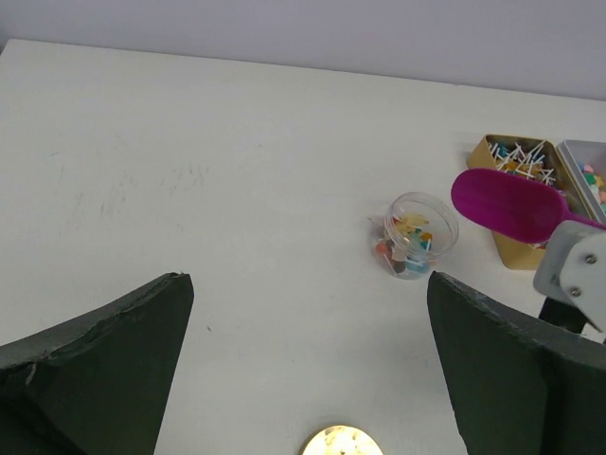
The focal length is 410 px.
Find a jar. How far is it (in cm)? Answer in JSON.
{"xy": [416, 232], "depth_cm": 48.8}
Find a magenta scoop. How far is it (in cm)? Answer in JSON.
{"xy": [516, 206], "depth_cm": 39.4}
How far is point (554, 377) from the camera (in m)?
0.071
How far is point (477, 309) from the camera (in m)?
0.103
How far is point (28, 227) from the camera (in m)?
0.434
